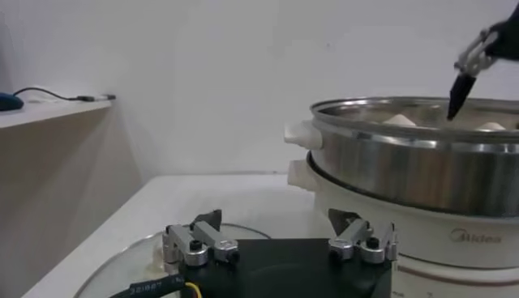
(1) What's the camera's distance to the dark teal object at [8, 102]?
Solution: Approx. 47.2 centimetres
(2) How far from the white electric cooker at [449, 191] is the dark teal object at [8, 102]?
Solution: Approx. 67.1 centimetres
